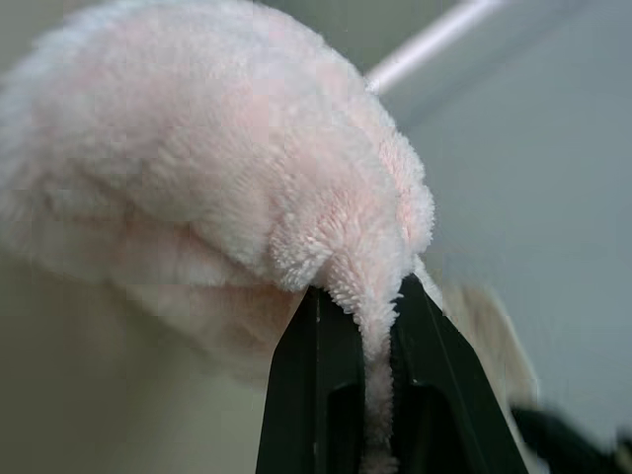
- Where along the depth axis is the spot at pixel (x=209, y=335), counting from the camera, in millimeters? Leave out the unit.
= 111
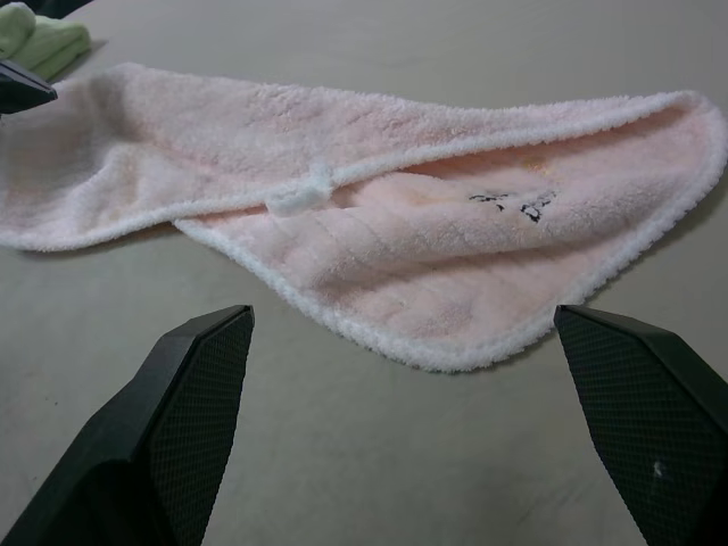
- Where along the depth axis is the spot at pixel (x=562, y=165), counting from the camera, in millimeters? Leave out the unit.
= 214
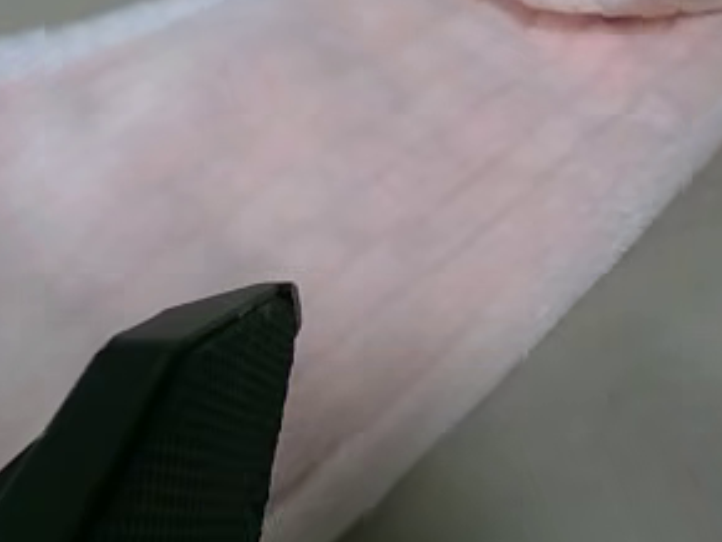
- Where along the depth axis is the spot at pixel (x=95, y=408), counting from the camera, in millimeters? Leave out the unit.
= 76
